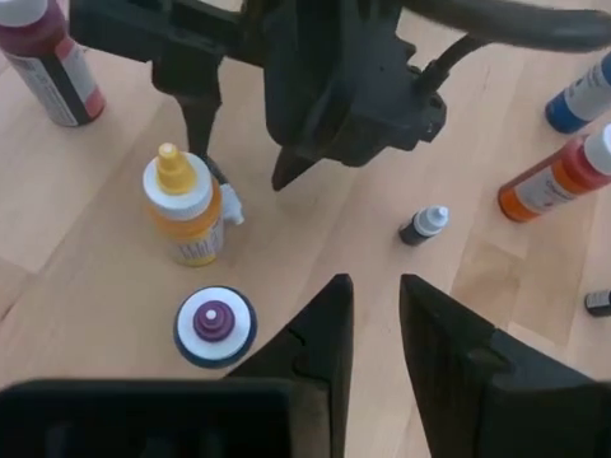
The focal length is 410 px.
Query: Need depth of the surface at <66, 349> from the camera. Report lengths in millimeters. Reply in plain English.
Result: From the viewpoint of this photo, the surface at <66, 349> is 231 mm away.
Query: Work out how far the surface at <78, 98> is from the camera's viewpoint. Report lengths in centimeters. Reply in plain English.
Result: The camera is separated from the surface at <78, 98> by 25.0 cm.
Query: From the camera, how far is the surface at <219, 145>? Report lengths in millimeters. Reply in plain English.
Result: The range from the camera to the surface at <219, 145> is 283 mm.
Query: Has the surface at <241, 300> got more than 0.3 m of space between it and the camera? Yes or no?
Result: no
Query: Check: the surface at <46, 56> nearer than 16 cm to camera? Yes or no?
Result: no
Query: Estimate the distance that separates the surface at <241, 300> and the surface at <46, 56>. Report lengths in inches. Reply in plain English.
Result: Between the surface at <241, 300> and the surface at <46, 56>, the distance is 6.5 in.
